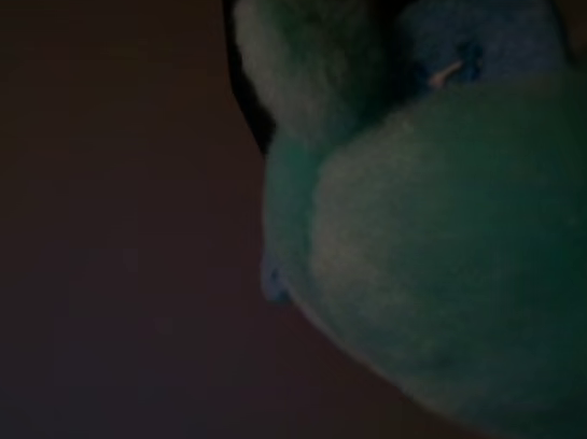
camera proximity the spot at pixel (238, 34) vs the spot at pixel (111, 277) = the spot at pixel (238, 34)
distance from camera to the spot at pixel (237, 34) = 2.9 in
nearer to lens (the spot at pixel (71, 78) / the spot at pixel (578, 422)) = the spot at pixel (578, 422)
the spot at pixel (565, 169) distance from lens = 2.3 in
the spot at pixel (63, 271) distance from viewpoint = 13.1 in
